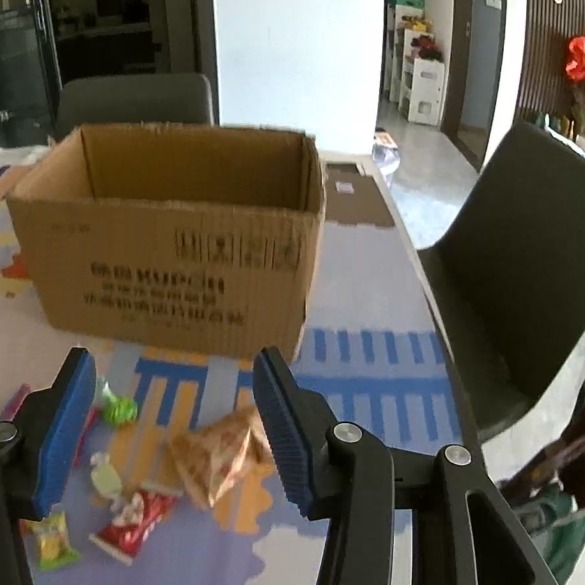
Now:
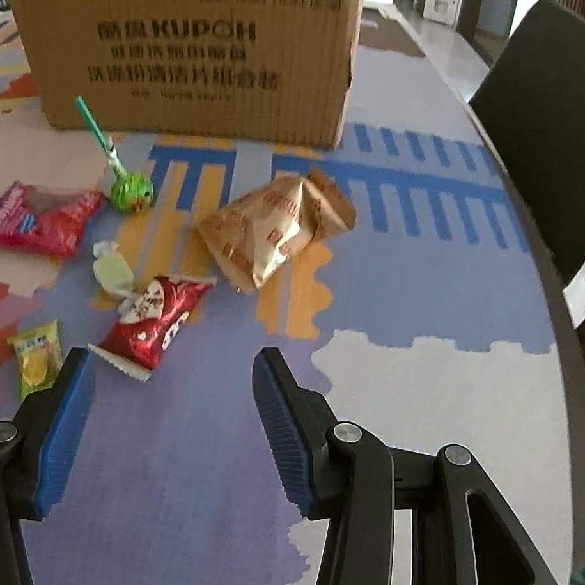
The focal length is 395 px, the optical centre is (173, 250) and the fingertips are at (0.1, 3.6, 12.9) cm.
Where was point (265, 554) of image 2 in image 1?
out of view
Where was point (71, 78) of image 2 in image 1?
[68, 297]
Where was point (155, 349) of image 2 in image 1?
[137, 542]
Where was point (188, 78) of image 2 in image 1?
[168, 312]
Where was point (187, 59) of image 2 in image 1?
[167, 299]
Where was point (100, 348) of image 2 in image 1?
[96, 537]
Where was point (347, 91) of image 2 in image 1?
[302, 327]
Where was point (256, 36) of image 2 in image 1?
[224, 289]
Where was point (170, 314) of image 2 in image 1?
[148, 519]
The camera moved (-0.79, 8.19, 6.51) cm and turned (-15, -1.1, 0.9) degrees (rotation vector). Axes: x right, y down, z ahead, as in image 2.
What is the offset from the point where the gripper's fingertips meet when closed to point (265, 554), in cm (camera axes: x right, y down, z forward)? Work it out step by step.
Match in image 1: out of view, so can't triangulate
Depth ≈ 12.0 cm
Right of the camera ≈ 3.6 cm
Down from the camera ≈ 12.1 cm
Offset = (right, down, depth) - fingertips = (3.6, 12.1, 12.0) - (0.1, 3.6, 12.9) = (3.5, 8.5, -0.9) cm
Between the fingers? no
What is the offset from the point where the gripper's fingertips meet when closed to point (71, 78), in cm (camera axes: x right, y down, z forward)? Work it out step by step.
Match in image 1: (68, 297)
Lens distortion: too large to triangulate
Depth ≈ 26.5 cm
Right of the camera ≈ -7.5 cm
Down from the camera ≈ -12.7 cm
Offset = (right, down, depth) - fingertips = (-7.5, -12.7, 26.5) - (0.1, 3.6, 12.9) = (-7.6, -16.3, 13.6) cm
Between the fingers? no
